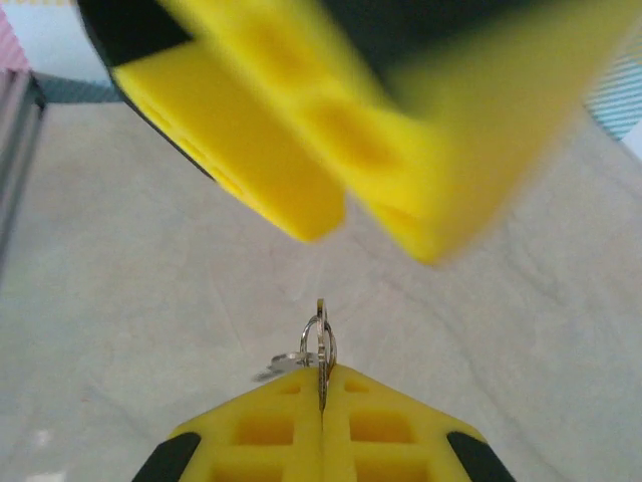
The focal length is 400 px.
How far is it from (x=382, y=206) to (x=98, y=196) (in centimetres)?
38.4

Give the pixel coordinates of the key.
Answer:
(321, 337)

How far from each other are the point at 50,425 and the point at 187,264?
14.3cm

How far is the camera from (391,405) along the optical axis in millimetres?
72

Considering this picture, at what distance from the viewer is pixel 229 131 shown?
0.093 meters

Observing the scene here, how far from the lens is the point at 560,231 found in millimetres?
417

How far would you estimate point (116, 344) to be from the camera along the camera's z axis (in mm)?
286

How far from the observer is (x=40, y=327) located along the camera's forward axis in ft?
0.938

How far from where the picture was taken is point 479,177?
0.035m

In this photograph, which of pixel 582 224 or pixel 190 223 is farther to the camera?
pixel 582 224

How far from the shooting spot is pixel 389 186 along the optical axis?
0.042 metres

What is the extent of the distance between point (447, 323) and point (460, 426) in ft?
0.928

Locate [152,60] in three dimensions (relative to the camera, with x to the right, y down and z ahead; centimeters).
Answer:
(-3.6, -4.0, 8.5)

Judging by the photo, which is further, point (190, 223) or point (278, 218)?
point (190, 223)

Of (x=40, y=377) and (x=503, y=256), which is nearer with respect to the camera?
(x=40, y=377)

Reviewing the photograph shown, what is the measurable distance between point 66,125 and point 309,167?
426mm

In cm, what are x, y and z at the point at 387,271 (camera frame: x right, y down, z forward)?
(6.4, 2.6, 35.6)

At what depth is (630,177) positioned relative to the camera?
0.492 m
